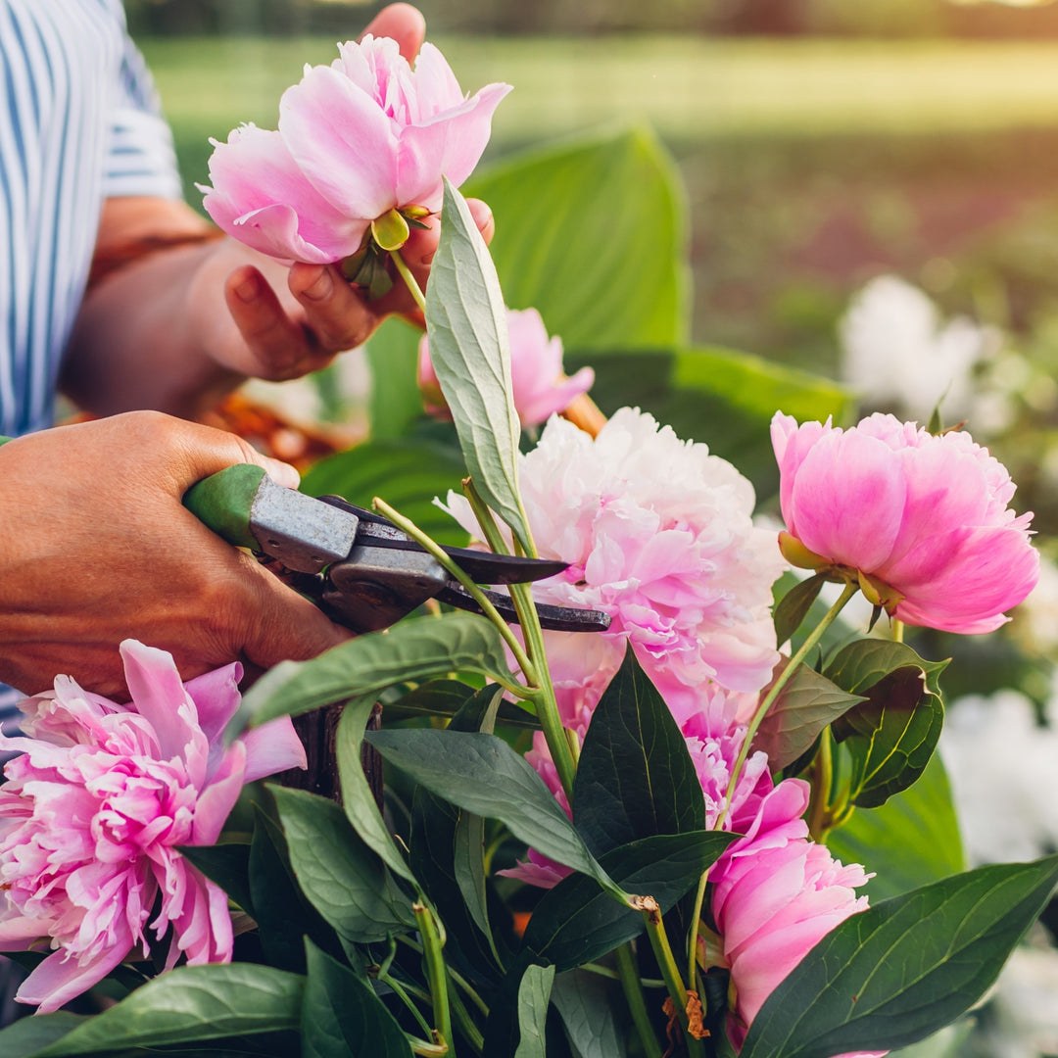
longest side of the green leaf at (474, 359): 4in.
required jaw opening for the pink peony flower at (648, 560): 4in.
approx. length of the metal blade at (459, 555): 3in.
sensor-to-pruning shears distance: 18in.
